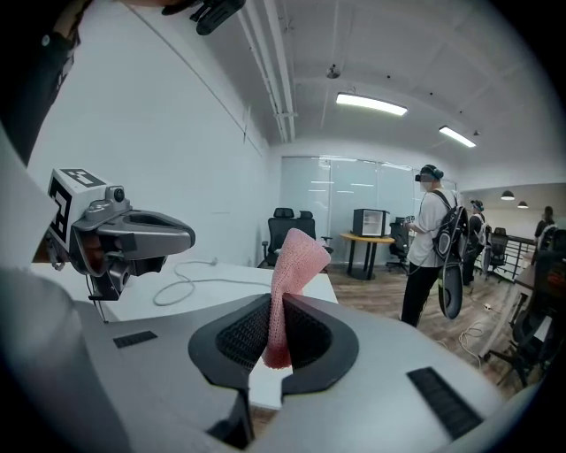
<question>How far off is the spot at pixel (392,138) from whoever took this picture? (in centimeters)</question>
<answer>Around 234.9 centimeters</answer>
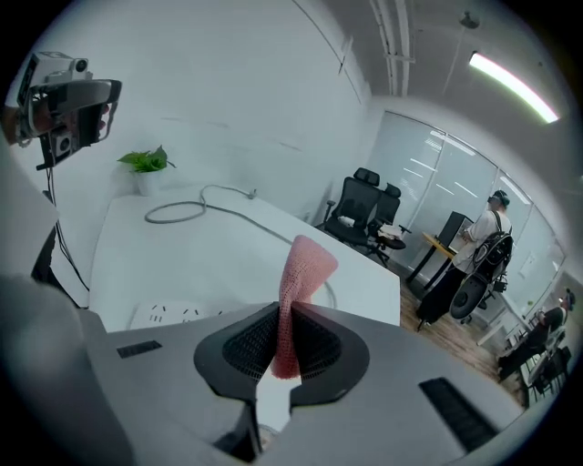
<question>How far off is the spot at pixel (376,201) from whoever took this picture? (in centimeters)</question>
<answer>Around 163.0 centimeters</answer>
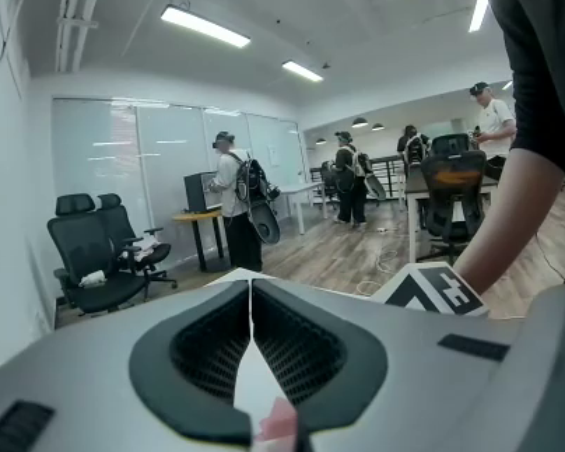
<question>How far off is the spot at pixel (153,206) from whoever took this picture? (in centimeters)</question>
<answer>Around 245.0 centimeters</answer>
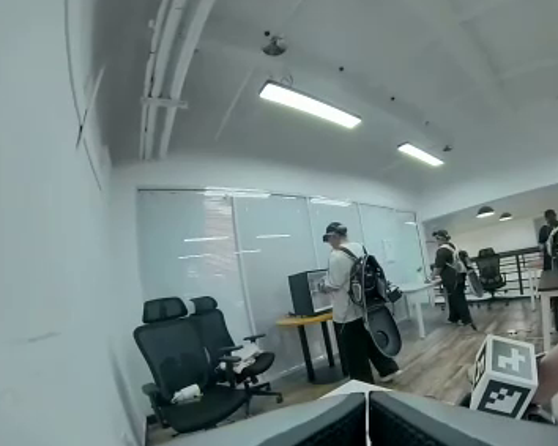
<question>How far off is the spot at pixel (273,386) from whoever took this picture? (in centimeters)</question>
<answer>Around 235.5 centimeters</answer>
